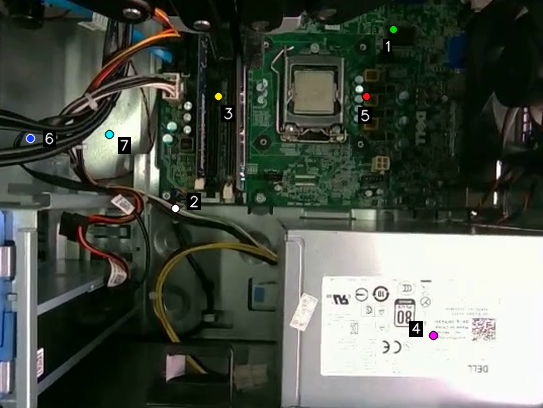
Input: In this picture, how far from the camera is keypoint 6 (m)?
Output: 0.276
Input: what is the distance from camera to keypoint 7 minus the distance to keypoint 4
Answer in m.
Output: 0.155
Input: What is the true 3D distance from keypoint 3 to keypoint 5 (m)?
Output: 0.111
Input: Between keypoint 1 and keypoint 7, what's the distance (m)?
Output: 0.239
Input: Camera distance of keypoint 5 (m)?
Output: 0.304
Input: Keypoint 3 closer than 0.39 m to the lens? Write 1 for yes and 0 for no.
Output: 1
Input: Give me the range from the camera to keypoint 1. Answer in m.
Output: 0.310
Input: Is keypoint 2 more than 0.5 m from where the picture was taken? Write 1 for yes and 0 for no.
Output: 0
